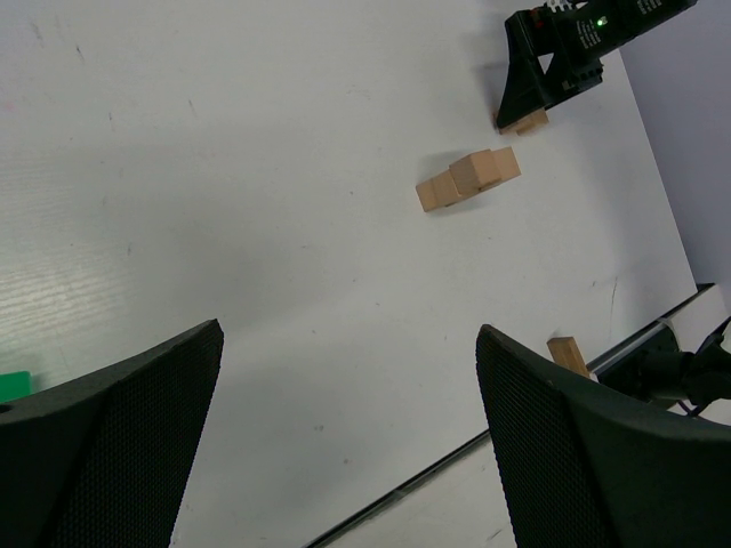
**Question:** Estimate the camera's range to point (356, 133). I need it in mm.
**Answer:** 458 mm

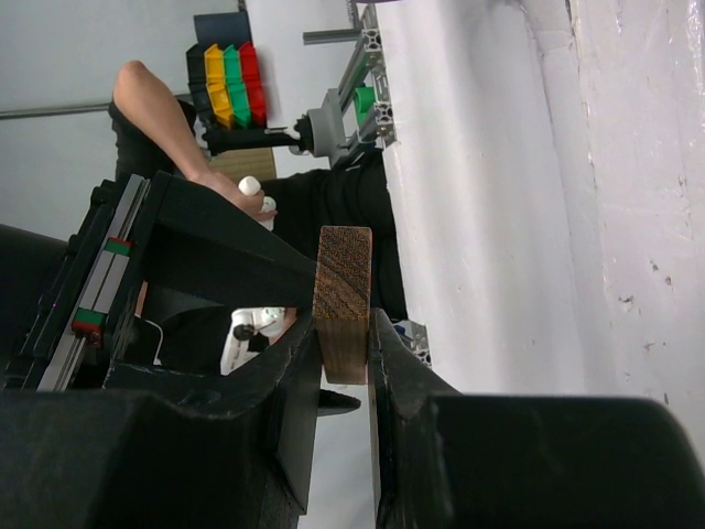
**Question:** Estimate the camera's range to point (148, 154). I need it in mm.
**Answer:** 650 mm

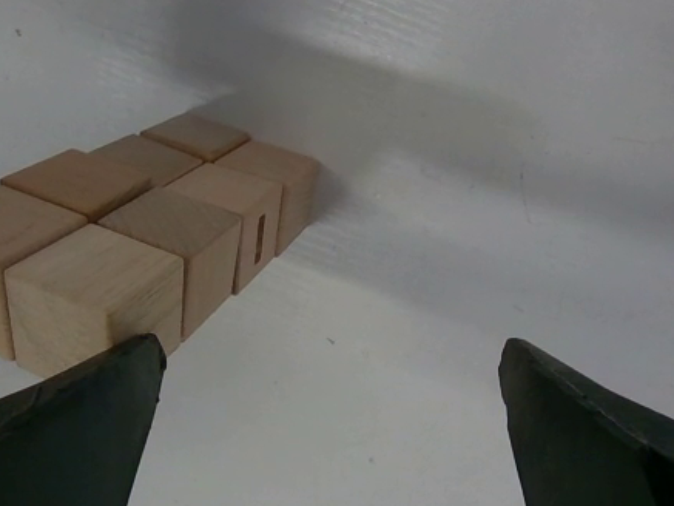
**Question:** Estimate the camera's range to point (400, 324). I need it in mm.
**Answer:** 253 mm

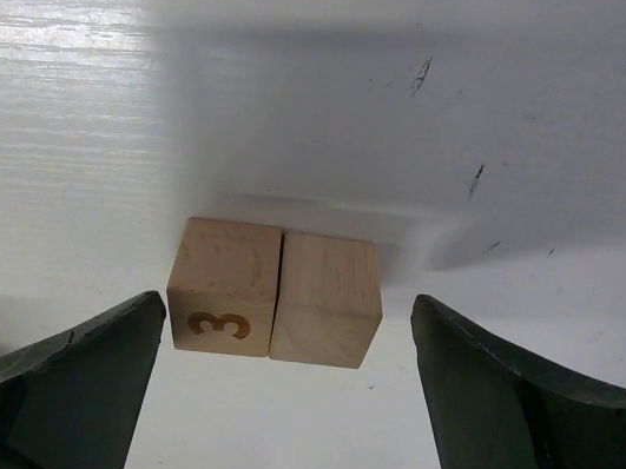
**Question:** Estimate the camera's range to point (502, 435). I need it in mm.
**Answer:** 81 mm

